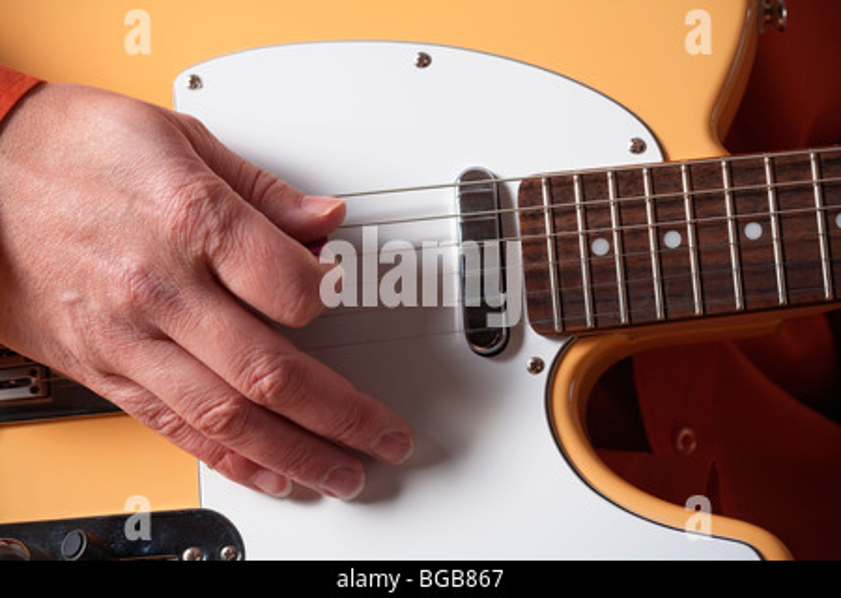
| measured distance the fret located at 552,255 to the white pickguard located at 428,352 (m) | 0.057 |
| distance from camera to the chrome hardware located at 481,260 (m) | 0.460 |
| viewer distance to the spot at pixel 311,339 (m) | 0.468 |
